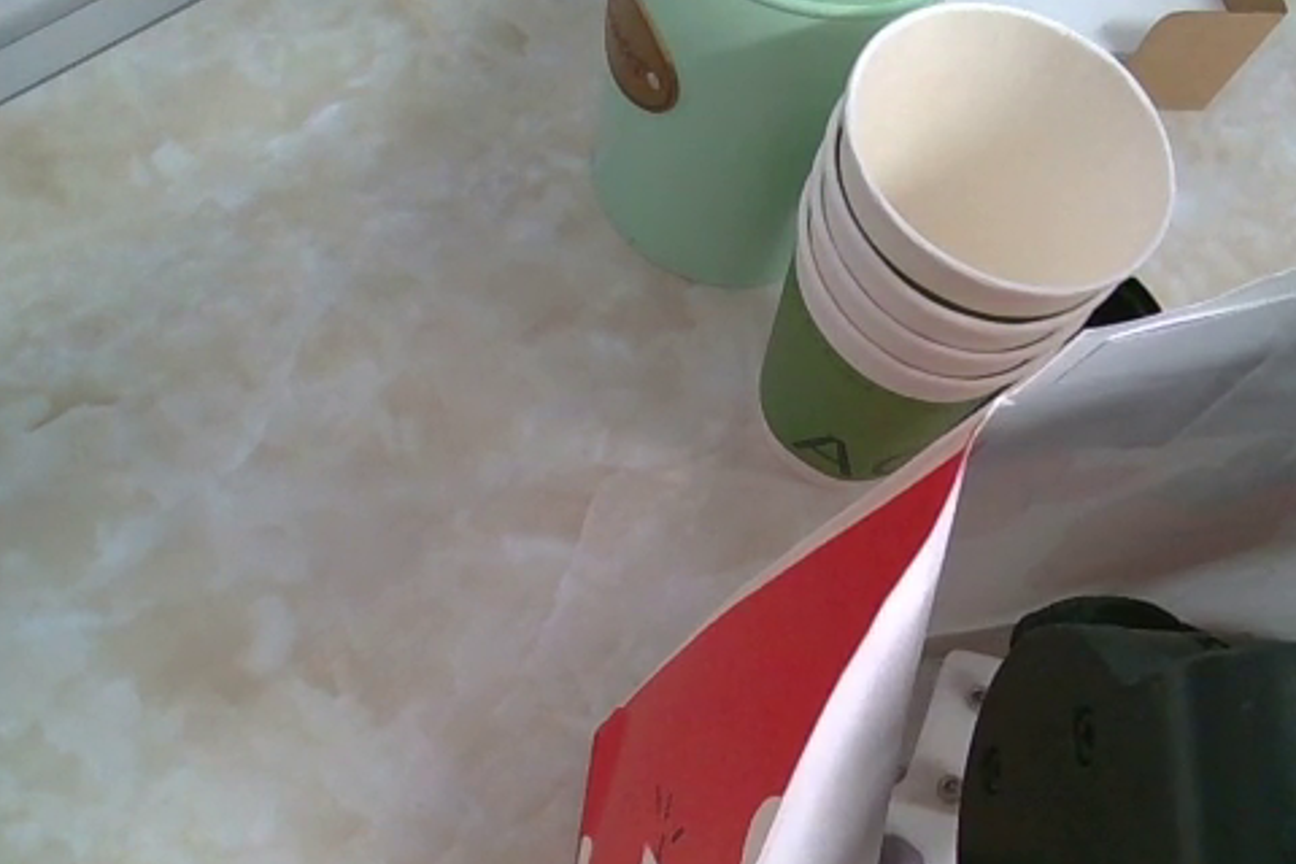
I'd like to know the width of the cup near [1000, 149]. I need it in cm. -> around 8.6 centimeters
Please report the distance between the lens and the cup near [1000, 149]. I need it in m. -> around 0.304 meters
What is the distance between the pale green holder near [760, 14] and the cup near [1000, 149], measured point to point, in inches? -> around 3.1 inches
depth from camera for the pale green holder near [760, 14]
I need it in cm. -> around 29.5 centimeters
